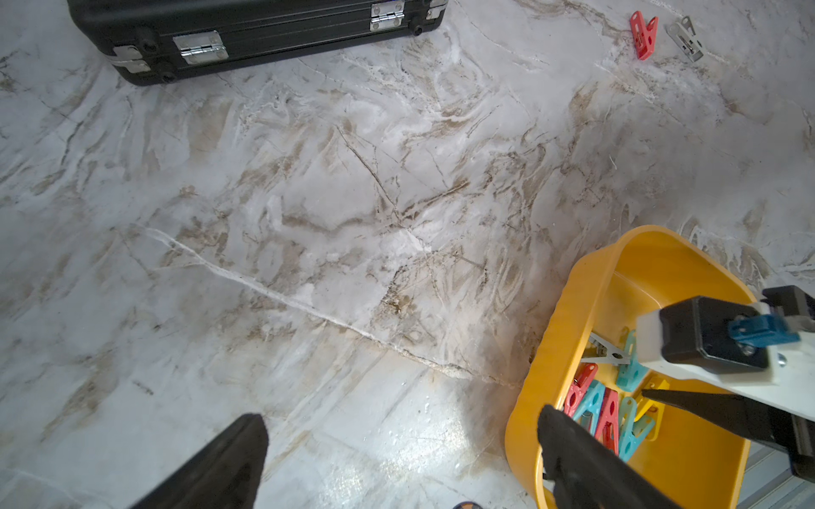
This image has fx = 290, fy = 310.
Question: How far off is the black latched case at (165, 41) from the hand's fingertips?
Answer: 29.2 centimetres

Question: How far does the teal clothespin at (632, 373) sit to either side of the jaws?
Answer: right 22.1 centimetres

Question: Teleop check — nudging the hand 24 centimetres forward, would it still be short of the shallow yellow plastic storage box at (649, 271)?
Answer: no

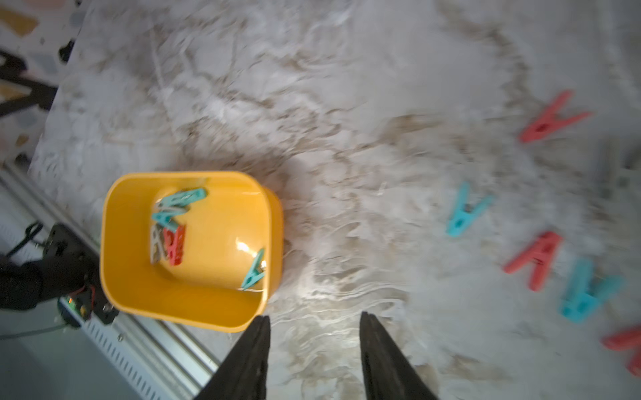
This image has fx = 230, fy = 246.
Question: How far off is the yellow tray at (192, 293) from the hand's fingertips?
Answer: 28.6 centimetres

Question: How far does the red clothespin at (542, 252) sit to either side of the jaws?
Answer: right 21.8 centimetres

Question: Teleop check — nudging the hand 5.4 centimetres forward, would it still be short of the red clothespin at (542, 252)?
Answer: yes

